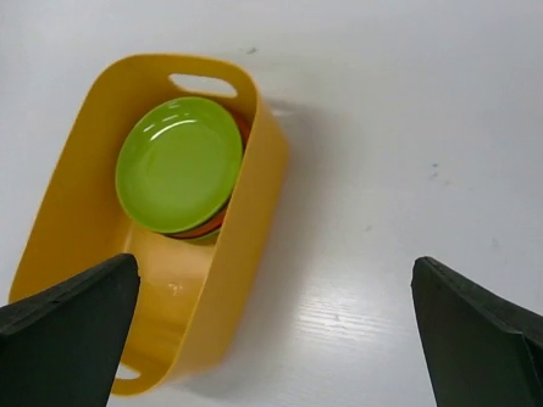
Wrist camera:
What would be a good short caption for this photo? Green plate in a yellow bin
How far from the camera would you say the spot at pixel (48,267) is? Around 50.2 centimeters.
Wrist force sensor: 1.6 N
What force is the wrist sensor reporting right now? The wrist force sensor reads 1.6 N.
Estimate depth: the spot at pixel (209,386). Around 49.0 centimeters.
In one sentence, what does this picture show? It shows a robot gripper's view of a yellow-orange bin holding stacked plates on a white surface.
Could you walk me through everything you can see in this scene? A yellow-orange bin with handle cutouts at both ends sits on a white surface that has a few faint marks. Inside it is a small stack of round plates, with a bright green one on top and some orange showing beneath. Two dark gripper fingers reach in from the lower left and lower right.
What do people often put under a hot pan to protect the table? A trivet
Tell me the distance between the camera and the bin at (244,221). Around 43.9 centimeters.
